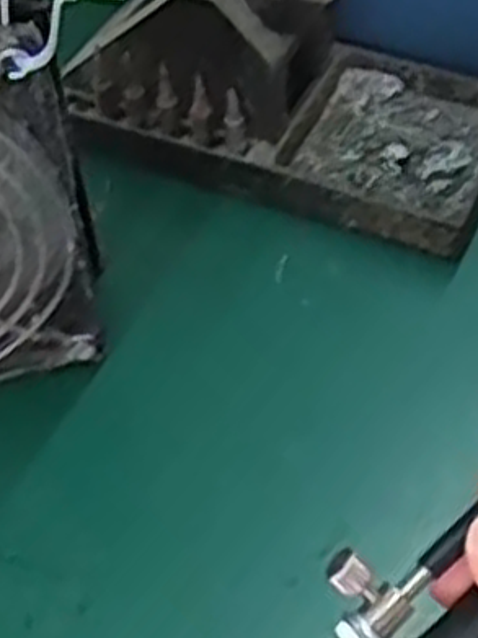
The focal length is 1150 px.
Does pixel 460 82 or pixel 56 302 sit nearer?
pixel 56 302

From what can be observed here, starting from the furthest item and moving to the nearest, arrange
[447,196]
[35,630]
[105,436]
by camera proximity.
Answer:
[447,196], [105,436], [35,630]

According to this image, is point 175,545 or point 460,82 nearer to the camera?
point 175,545

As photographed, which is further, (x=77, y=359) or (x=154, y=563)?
(x=77, y=359)

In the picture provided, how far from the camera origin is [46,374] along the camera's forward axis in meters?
0.348

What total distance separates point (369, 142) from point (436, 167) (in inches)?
1.04

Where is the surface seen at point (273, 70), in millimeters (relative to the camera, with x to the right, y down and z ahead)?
(11, -80, 368)

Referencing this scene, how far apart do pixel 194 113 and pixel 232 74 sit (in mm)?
23

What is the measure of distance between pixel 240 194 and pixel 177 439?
97 millimetres

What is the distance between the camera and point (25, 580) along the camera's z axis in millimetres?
308

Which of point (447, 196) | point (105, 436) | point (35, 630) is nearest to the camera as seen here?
point (35, 630)

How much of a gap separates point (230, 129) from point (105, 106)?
0.049 m

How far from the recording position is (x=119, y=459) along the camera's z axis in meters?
0.330

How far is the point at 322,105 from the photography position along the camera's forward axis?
1.335 feet

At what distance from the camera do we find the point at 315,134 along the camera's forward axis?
40.6cm

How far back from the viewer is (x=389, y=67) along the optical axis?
42.0 centimetres

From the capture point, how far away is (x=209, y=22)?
1.186ft

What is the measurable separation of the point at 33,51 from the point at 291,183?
0.131 metres

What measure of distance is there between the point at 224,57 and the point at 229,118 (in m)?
0.021

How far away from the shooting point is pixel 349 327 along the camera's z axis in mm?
366

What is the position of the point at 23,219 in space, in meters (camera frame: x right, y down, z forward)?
(-0.056, -0.026, 0.301)

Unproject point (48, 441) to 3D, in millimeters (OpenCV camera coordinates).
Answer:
(-54, 34, 335)

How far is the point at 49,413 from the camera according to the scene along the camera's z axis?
1.114 ft
